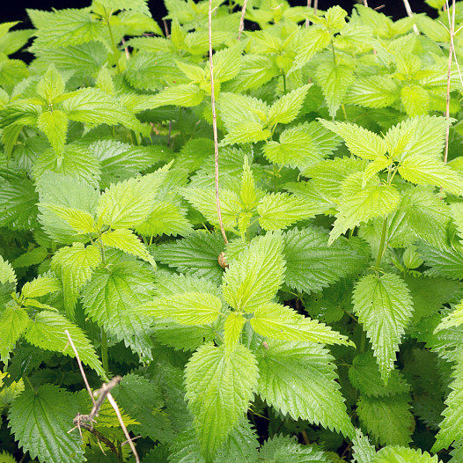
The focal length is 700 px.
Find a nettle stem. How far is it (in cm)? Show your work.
Pixel: (382, 242)
Edges: (378, 268), (386, 217)
Size in the image = sqrt((386 - 378)**2 + (268 - 217)**2) = 52 px
Real size ~ 4.2 cm
Depth = focal length * real size / size in the image = 700 * 4.2 / 52 = 56.5 cm
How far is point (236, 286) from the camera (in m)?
0.510
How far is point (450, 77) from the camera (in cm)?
73.4
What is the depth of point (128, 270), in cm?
54.8
